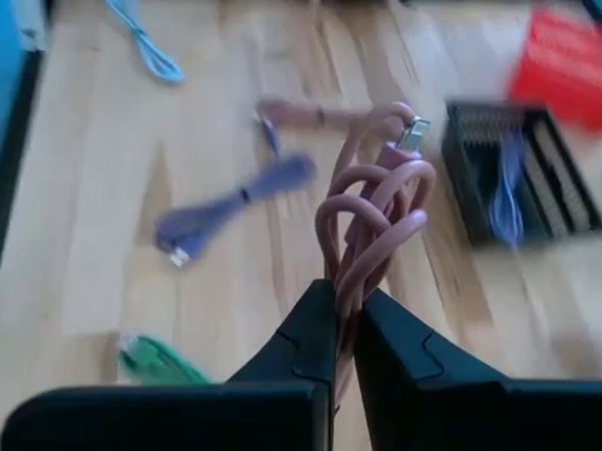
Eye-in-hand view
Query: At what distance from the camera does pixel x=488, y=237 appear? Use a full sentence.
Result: In camera coordinates, pixel x=488, y=237 has a depth of 337 mm.
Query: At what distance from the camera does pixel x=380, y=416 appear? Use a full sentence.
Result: In camera coordinates, pixel x=380, y=416 has a depth of 73 mm.
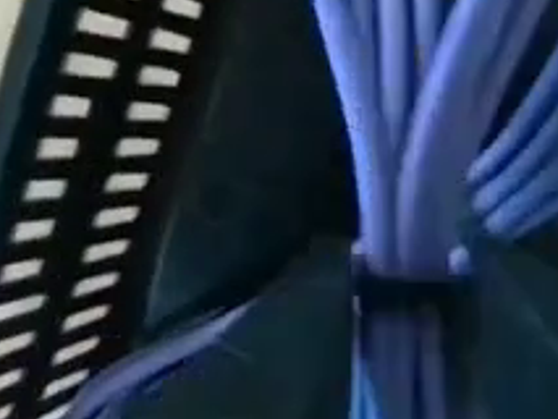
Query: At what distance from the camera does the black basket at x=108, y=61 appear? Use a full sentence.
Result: In camera coordinates, the black basket at x=108, y=61 has a depth of 141 mm.
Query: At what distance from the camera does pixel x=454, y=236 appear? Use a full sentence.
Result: In camera coordinates, pixel x=454, y=236 has a depth of 101 mm.
